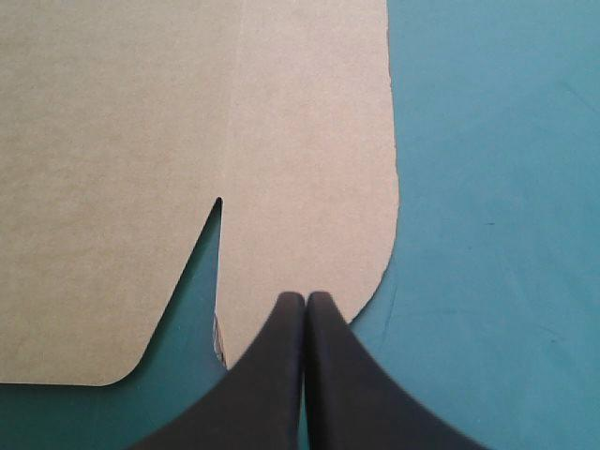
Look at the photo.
Can you tell me whether point (307, 352) or point (277, 410) is closer to the camera?
point (277, 410)
I'd like to know how much farther point (417, 34) is than point (316, 326) from where the camera is. Use centimeters. Number only.
15.1
What's the z-distance of point (361, 430) from the camera (centimeters)? Number only.
6.3
